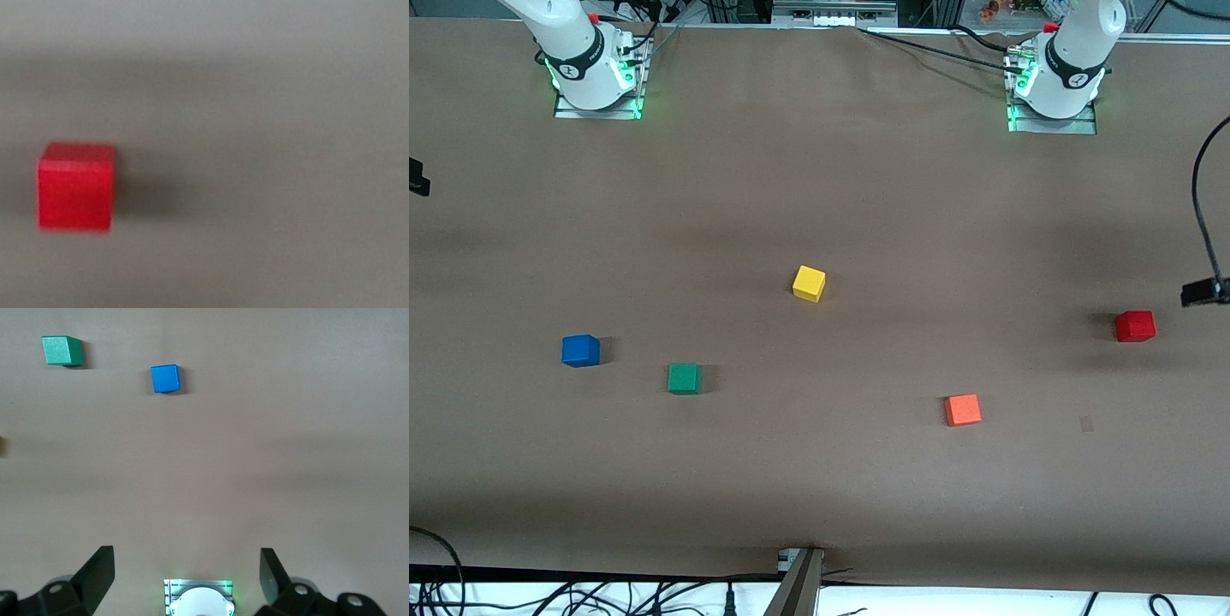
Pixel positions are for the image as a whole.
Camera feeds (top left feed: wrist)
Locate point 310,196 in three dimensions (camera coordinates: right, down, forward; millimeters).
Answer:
(74, 31, 428)

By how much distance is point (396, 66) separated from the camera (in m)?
0.407

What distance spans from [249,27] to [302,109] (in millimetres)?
68

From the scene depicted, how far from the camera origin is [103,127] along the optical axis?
0.398m

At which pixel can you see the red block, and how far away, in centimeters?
[79,186], 35.7 centimeters

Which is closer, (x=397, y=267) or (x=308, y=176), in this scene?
(x=308, y=176)

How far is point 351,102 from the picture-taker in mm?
411

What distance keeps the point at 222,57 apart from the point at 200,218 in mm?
117

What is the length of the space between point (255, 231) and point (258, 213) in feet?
0.046

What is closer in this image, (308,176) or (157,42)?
(157,42)

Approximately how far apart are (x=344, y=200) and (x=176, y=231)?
12.2 cm

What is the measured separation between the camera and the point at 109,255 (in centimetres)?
42.5

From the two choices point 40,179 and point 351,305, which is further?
point 351,305

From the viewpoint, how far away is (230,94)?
15.76 inches

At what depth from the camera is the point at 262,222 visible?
430mm

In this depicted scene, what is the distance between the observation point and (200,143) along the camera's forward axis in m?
0.408

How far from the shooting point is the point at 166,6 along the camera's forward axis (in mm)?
379

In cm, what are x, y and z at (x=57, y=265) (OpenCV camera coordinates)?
(-11.0, 8.4, 42.4)
